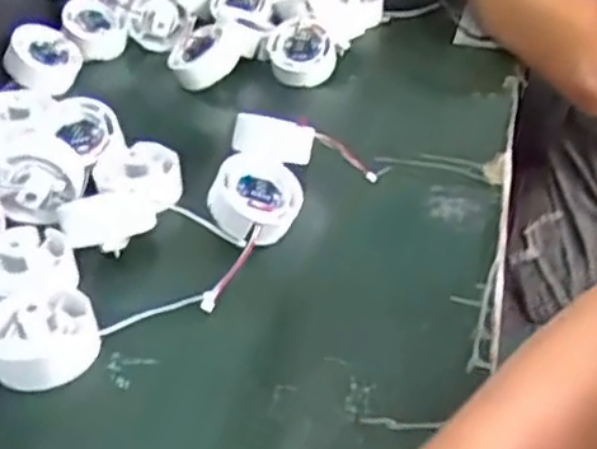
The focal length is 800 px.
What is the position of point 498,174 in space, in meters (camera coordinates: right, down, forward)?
(0.140, -0.035, 0.554)

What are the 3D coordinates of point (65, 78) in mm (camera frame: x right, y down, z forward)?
(-186, -117, 665)

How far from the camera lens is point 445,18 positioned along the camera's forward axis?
78.4 centimetres

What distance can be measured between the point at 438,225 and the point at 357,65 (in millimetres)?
239

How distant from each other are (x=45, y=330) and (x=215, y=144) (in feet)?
1.01

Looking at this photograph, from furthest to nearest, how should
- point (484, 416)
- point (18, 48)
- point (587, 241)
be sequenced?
point (587, 241) > point (18, 48) > point (484, 416)

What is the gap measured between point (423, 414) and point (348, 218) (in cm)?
15.9

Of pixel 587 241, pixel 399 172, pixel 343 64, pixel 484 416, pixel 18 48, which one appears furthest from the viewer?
pixel 587 241

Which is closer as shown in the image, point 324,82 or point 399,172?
point 399,172

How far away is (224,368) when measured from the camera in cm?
42.2

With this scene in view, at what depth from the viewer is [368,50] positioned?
2.377 feet

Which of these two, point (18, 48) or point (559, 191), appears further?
point (559, 191)

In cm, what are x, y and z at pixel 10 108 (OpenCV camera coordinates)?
(-20.8, -8.3, 60.3)

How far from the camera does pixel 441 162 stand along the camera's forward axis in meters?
0.57

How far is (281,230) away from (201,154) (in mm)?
222

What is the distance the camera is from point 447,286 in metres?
0.47

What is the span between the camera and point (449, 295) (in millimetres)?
459

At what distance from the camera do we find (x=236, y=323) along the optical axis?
1.461ft

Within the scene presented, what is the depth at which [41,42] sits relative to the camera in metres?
0.67

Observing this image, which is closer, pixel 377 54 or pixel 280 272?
pixel 280 272

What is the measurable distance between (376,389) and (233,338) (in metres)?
0.09

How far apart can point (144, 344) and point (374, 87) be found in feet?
1.11

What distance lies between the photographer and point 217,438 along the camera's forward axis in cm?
38.9
